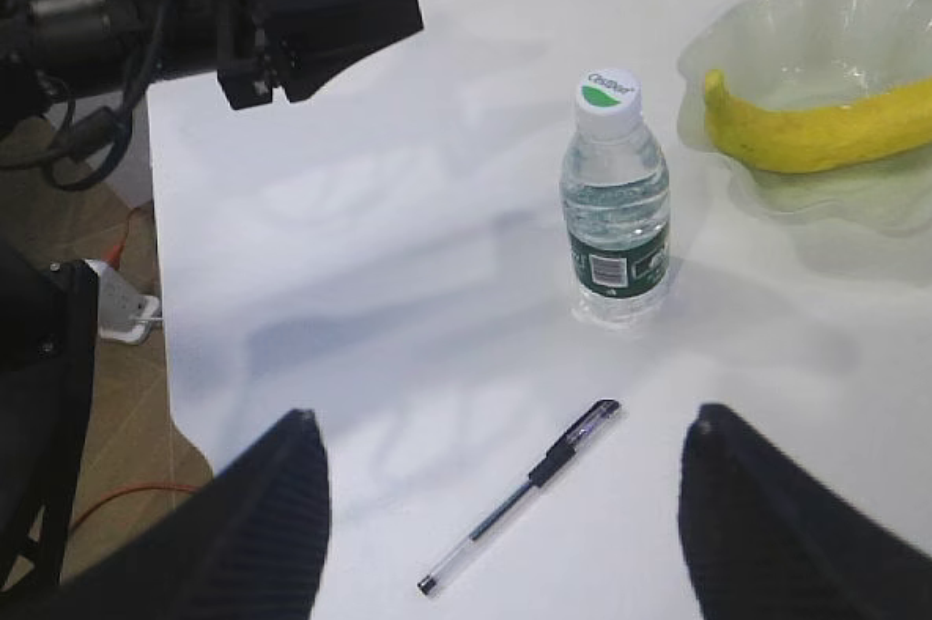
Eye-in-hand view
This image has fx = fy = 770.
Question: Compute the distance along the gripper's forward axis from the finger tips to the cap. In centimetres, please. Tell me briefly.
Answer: 27.8 cm.

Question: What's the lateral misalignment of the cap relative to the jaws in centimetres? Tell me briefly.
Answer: Should be 6.0 cm to the right.

